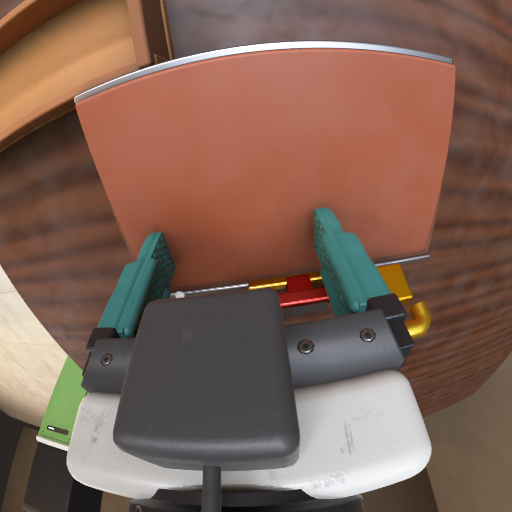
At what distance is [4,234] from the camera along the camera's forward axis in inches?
7.92

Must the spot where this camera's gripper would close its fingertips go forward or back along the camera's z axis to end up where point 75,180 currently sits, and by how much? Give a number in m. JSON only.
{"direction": "forward", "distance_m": 0.025}

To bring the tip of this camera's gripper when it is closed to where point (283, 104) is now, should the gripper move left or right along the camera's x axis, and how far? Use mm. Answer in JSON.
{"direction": "right", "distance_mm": 23}

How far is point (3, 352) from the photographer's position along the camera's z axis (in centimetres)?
179.3

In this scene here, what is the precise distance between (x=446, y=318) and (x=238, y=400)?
1.372 feet

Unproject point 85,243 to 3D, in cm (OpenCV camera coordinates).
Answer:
(-16.5, -1.2, 21.8)

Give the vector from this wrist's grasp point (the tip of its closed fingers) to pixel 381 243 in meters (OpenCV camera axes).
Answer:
(0.097, 0.002, 0.011)

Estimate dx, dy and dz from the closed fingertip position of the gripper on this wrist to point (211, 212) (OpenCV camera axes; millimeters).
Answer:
(-15, -14, -12)

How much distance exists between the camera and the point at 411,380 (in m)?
0.436

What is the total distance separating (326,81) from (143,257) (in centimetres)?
12.8

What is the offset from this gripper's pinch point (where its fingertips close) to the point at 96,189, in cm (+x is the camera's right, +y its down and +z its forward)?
(-12.5, -4.6, 3.2)

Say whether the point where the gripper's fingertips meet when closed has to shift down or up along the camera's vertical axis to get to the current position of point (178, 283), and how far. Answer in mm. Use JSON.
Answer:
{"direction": "down", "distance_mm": 30}

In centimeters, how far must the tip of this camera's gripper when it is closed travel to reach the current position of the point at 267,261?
2.6

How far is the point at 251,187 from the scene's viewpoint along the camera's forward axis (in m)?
0.138

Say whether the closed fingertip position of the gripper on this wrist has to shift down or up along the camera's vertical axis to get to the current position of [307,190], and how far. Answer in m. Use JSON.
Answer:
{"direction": "up", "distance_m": 0.026}

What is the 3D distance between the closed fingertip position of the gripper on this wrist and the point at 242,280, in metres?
0.036

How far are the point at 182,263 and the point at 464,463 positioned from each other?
2166mm

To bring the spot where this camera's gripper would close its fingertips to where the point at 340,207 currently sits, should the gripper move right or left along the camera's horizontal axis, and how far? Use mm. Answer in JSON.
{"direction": "right", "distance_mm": 60}

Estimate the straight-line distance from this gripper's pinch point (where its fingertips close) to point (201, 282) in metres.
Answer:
0.046

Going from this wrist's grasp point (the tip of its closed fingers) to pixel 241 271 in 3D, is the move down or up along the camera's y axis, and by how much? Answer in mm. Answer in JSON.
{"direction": "down", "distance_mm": 21}
